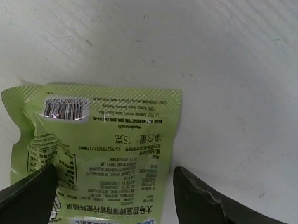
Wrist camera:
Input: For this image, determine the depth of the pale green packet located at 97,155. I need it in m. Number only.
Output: 0.137
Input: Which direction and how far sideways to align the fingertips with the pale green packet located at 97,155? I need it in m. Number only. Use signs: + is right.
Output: -0.008
